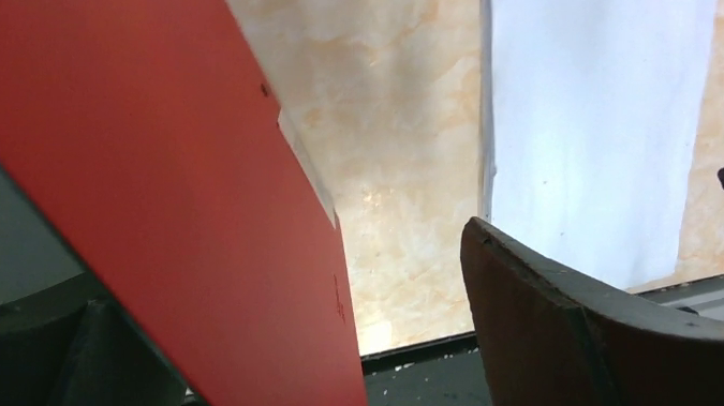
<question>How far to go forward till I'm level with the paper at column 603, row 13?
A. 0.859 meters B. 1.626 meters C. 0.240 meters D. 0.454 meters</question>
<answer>C.</answer>
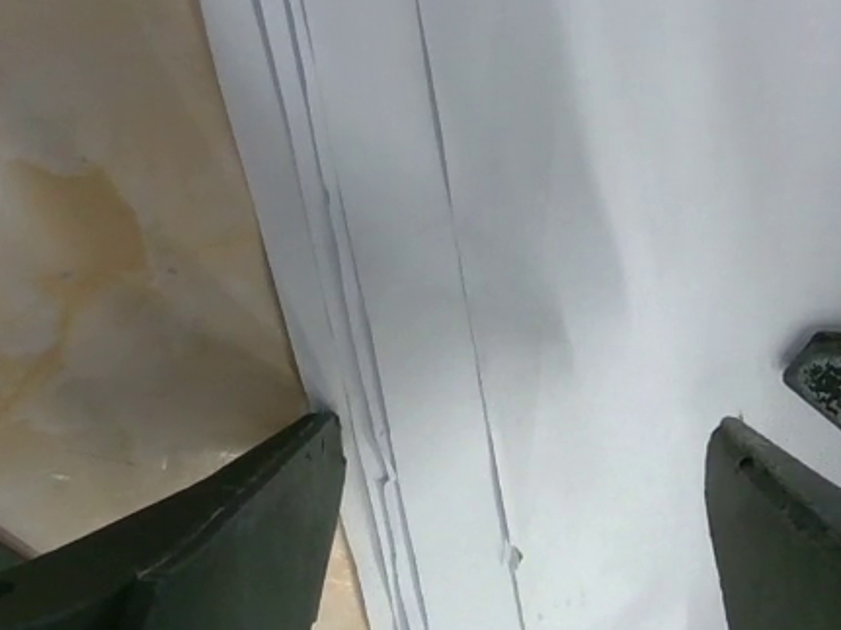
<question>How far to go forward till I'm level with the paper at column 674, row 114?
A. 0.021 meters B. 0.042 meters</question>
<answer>B.</answer>
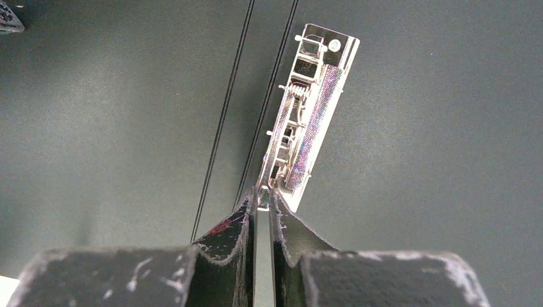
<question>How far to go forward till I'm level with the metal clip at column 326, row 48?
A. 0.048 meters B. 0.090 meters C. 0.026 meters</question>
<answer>A.</answer>
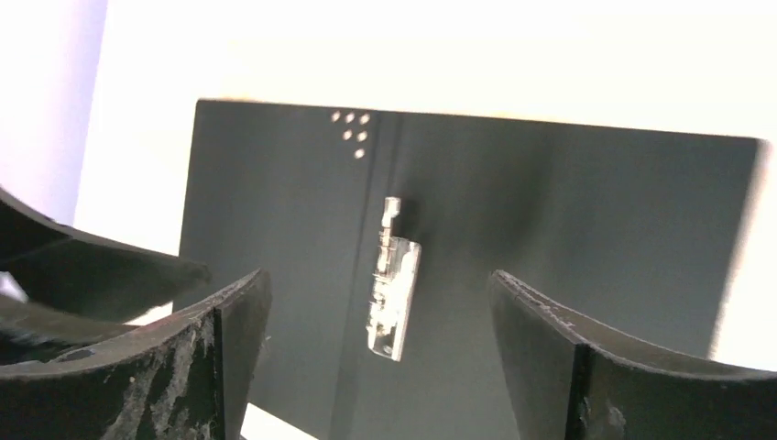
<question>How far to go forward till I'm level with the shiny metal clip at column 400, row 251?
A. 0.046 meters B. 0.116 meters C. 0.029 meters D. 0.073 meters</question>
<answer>B.</answer>
